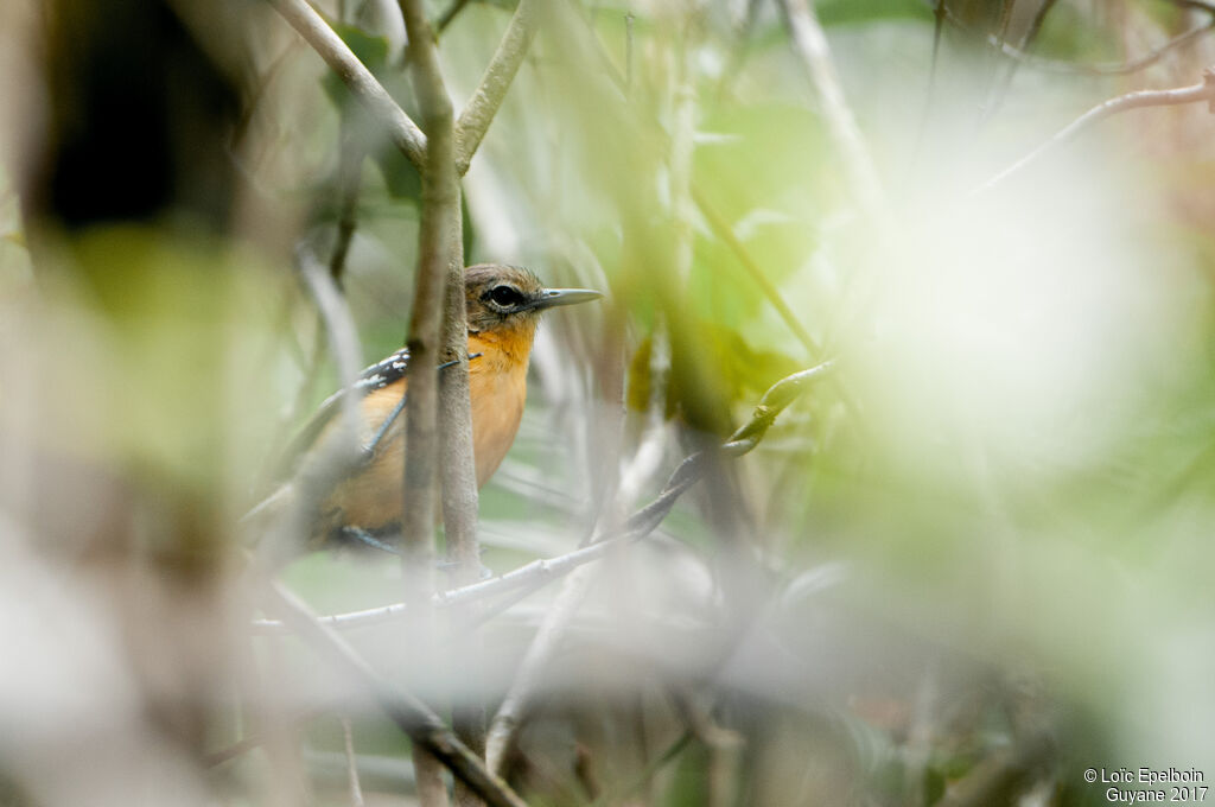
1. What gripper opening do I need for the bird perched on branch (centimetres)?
3.9 cm
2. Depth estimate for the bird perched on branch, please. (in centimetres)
39.0 cm
